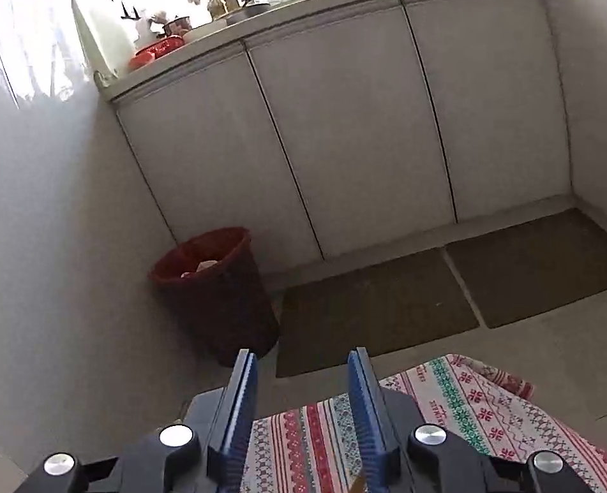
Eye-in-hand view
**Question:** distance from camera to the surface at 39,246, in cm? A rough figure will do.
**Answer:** Its depth is about 60 centimeters.

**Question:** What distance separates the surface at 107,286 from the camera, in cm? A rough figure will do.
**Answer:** The surface at 107,286 sits about 77 centimeters away.

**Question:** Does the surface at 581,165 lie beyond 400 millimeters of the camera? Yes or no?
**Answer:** yes

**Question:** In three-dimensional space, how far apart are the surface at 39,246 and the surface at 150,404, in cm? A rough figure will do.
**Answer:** About 42 centimeters.

